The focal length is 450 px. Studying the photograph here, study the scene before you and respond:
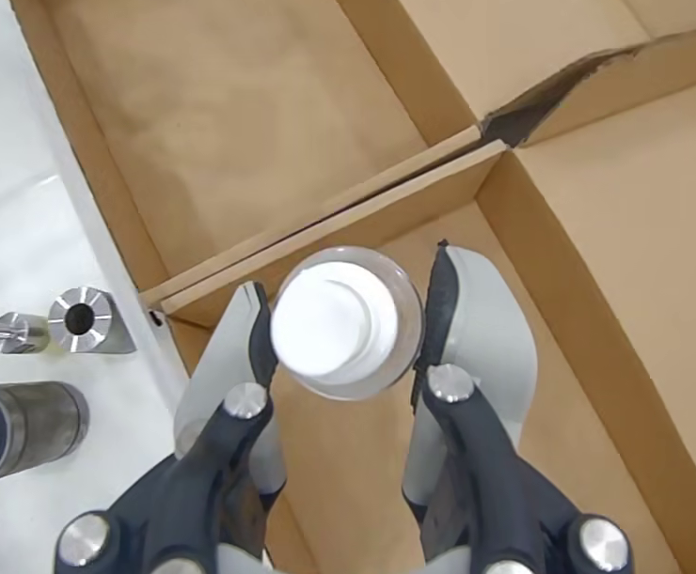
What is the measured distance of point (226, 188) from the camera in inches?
12.41

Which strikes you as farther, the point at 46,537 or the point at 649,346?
the point at 46,537

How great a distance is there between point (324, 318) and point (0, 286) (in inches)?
13.00

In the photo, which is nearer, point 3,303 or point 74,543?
point 74,543

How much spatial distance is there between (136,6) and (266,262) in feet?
0.851

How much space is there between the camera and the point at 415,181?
24.4 centimetres

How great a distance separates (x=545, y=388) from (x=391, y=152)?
19.2 centimetres

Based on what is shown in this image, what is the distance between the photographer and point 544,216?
0.813 feet

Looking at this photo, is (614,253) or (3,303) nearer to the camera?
(614,253)

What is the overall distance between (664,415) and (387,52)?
0.933 ft

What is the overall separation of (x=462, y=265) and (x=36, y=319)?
27.8cm

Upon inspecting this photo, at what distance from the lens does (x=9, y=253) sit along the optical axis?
0.318 metres

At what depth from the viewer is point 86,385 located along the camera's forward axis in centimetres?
30.1

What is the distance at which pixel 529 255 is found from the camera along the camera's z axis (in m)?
0.276

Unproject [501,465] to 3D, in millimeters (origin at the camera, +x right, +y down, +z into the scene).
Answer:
(26, 30, 74)

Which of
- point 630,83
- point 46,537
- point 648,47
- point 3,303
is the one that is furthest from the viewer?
point 3,303

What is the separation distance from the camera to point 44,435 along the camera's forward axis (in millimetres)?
254

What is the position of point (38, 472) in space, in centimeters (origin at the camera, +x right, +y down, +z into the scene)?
(-20.5, 12.2, 29.3)

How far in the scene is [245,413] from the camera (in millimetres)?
88

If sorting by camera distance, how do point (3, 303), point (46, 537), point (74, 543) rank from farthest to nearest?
1. point (3, 303)
2. point (46, 537)
3. point (74, 543)

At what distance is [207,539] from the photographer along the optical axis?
0.219ft

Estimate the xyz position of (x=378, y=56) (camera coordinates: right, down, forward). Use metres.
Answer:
(0.020, -0.168, 0.324)

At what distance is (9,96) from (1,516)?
10.50 inches
